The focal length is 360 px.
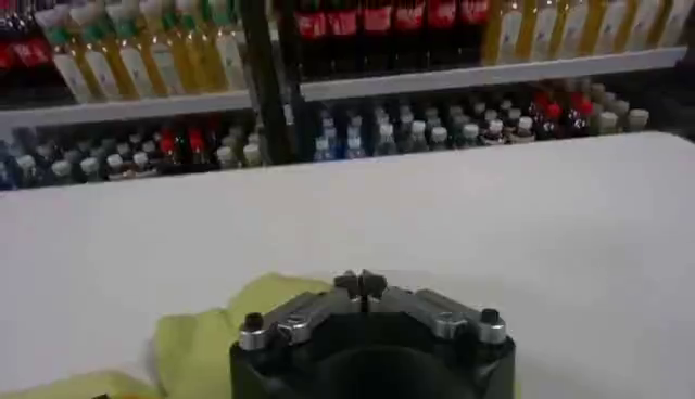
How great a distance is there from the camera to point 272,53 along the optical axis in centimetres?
70.7

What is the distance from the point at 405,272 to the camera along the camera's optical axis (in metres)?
0.247

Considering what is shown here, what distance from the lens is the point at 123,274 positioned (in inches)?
10.38

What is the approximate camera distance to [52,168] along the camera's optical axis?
93.2cm

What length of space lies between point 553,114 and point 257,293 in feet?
2.986

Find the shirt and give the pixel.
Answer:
[205,337]

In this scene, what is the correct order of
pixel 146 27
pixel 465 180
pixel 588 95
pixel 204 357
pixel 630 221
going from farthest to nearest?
pixel 588 95, pixel 146 27, pixel 465 180, pixel 630 221, pixel 204 357

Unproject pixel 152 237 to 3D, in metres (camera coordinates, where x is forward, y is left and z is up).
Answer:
(0.298, 0.166, -0.026)

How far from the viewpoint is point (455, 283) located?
236 millimetres

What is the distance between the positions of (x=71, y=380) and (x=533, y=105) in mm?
1066

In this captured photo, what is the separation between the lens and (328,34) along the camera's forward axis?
79.9cm

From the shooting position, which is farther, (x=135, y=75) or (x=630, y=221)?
(x=135, y=75)

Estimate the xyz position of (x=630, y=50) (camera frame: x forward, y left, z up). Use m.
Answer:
(0.827, -0.648, 0.363)

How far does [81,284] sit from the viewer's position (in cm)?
25.8

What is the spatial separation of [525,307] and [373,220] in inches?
5.02

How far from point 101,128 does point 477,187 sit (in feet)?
3.891

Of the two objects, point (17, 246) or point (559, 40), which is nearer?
point (17, 246)

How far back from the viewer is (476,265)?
248 millimetres
